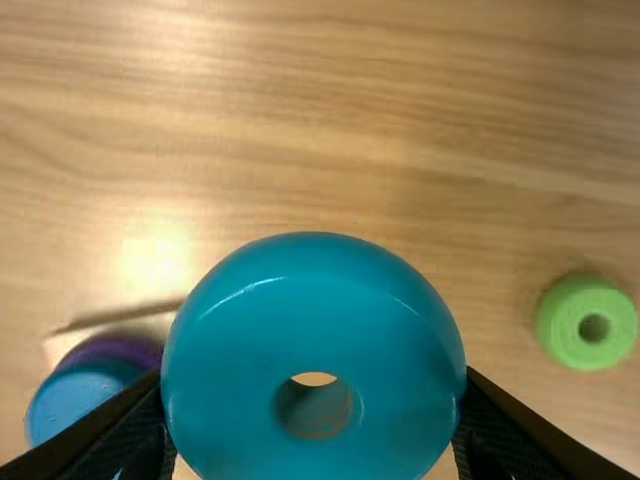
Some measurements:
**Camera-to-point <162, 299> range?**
24.2 cm

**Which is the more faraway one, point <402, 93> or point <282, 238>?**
point <402, 93>

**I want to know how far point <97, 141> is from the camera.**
22.9 cm

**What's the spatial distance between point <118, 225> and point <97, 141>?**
5.0 cm

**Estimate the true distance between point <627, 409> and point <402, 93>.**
23.8 cm

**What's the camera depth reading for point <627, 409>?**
24.8 cm

